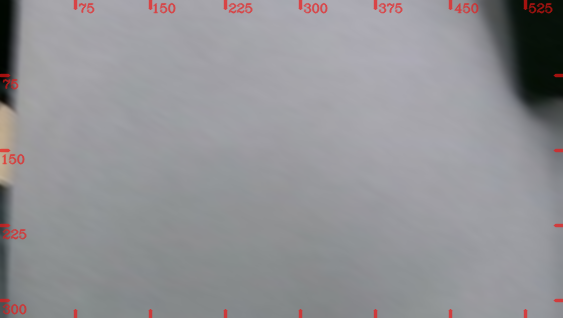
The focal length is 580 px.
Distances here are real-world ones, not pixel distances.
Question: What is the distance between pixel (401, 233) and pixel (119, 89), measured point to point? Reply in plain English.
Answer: Somewhere around 1.2 in.

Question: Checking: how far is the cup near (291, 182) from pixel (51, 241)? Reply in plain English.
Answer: It comes to 1.0 in.

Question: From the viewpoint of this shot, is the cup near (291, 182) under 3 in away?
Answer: Yep.

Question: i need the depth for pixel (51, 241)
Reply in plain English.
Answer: Somewhere near 2.2 in.

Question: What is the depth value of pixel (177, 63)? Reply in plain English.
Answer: It's 2.1 in away.

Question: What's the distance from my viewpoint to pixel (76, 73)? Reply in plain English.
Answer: About 2.2 in.

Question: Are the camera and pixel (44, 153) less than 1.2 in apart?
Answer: Nope.

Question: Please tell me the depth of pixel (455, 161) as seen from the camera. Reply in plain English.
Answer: About 2.2 in from the camera.

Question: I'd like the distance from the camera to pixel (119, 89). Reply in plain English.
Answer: Looks like 2.1 in.

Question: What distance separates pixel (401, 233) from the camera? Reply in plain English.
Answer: I'd estimate 2.1 in.

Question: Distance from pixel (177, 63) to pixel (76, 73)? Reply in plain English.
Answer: It's about 0.4 in.

